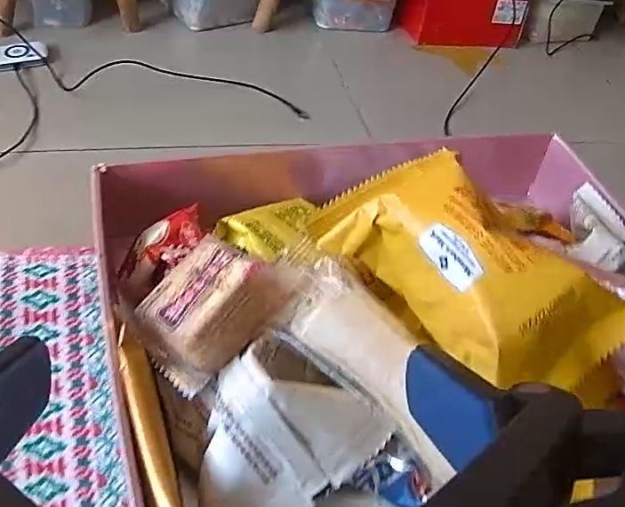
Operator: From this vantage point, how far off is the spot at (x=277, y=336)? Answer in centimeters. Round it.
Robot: About 23 cm.
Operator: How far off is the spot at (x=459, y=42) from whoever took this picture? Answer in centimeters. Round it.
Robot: About 119 cm.
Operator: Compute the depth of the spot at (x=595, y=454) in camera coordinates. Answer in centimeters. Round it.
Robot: About 9 cm.
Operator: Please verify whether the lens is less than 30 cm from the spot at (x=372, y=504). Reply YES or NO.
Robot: YES.
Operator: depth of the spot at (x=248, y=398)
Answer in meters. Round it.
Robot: About 0.21 m.
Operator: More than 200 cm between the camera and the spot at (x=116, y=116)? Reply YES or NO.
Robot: NO.
